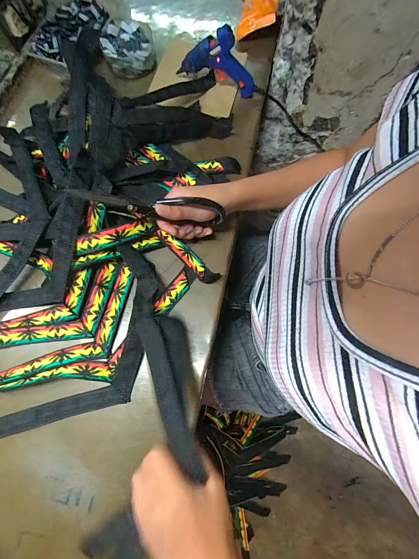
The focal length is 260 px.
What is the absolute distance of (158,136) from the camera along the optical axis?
425 millimetres

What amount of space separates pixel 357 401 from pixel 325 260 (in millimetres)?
110

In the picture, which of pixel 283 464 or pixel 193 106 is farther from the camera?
pixel 283 464

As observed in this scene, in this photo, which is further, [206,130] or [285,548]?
[285,548]

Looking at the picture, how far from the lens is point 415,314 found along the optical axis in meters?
0.16

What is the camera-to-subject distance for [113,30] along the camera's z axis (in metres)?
0.48

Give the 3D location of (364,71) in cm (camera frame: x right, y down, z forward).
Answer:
(23.7, -31.9, 40.3)

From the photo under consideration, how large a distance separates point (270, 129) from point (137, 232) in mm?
410

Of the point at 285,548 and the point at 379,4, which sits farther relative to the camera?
the point at 285,548

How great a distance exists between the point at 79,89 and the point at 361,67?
1.466 ft

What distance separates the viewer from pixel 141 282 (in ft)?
1.14

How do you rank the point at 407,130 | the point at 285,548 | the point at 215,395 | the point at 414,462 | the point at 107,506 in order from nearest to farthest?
the point at 414,462, the point at 407,130, the point at 107,506, the point at 215,395, the point at 285,548

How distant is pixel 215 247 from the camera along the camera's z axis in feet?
1.31

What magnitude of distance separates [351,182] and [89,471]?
43.6 cm

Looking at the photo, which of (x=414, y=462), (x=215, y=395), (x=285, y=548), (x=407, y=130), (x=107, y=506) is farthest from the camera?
(x=285, y=548)

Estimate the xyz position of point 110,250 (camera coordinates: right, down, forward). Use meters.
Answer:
(-0.144, -0.043, 0.366)

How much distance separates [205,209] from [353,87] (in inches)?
13.57

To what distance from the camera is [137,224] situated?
14.13 inches

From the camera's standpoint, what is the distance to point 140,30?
48.2cm

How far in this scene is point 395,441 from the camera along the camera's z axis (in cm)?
16.1

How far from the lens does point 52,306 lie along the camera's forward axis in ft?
1.16

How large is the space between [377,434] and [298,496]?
1022 mm

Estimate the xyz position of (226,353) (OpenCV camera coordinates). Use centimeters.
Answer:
(3.4, 14.8, 51.3)
